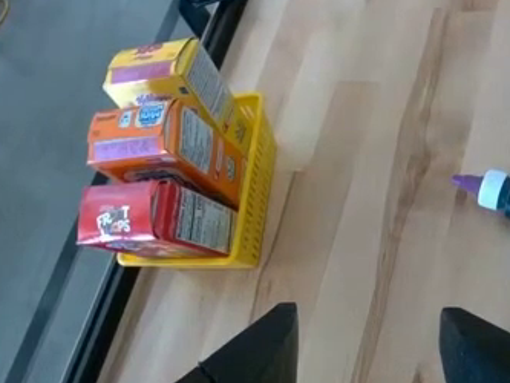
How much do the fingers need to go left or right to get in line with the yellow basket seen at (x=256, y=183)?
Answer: The lateral offset of the yellow basket from the gripper fingertips is 6.7 centimetres left.
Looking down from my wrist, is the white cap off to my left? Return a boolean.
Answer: false
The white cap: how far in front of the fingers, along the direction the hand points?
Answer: Depth-wise, along the approach, the white cap lies in front of the fingers by 24.8 centimetres.
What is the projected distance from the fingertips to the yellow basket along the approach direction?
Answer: To be level with the yellow basket, the gripper must still advance 30.3 centimetres.
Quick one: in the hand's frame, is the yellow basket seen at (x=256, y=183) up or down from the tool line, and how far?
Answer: The up/down offset of the yellow basket seen at (x=256, y=183) from the tool axis, in the gripper's frame, is 4.1 centimetres down.
